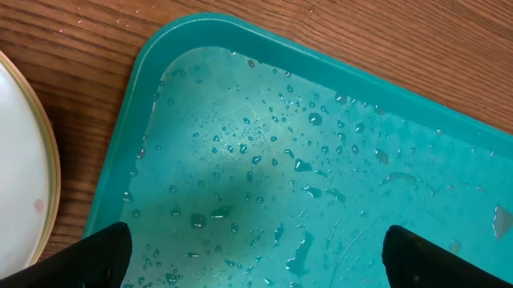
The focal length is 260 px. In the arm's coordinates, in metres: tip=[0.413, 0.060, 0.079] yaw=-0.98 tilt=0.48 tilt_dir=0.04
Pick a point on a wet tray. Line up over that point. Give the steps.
Wet tray: at (278, 155)
Spot straight below the gripper: (223, 188)
Gap right in the image ≈ 0.038 m
Gap up in the image ≈ 0.021 m
Image right, in the arm's axes = (cos(yaw), sin(yaw)) = (cos(-0.98), sin(-0.98)) = (0.557, -0.830)
Image up, in the arm's axes = (-sin(yaw), cos(yaw)) = (0.830, 0.557)
Move = gap right · image right + gap up · image up = 0.038 · (0.557, -0.830) + 0.021 · (0.830, 0.557) = (0.039, -0.020) m
Target = tip + move = (0.413, 0.060) + (0.039, -0.020) = (0.452, 0.040) m
Distance to move = √(0.039² + (-0.020)²) = 0.044 m
Lined up before moving (within 0.02 m)? 0.044 ≥ 0.02, so no
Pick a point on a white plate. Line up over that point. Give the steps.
White plate: at (29, 157)
Spot straight below the gripper: (223, 188)
Gap right in the image ≈ -0.101 m
Gap up in the image ≈ 0.025 m
Image right, in the arm's axes = (cos(yaw), sin(yaw)) = (cos(-0.98), sin(-0.98)) = (0.557, -0.830)
Image up, in the arm's axes = (-sin(yaw), cos(yaw)) = (0.830, 0.557)
Move = gap right · image right + gap up · image up = -0.101 · (0.557, -0.830) + 0.025 · (0.830, 0.557) = (-0.036, 0.098) m
Target = tip + move = (0.413, 0.060) + (-0.036, 0.098) = (0.377, 0.158) m
Distance to move = √((-0.036)² + 0.098²) = 0.104 m
Lined up before moving (within 0.02 m)? 0.104 ≥ 0.02, so no
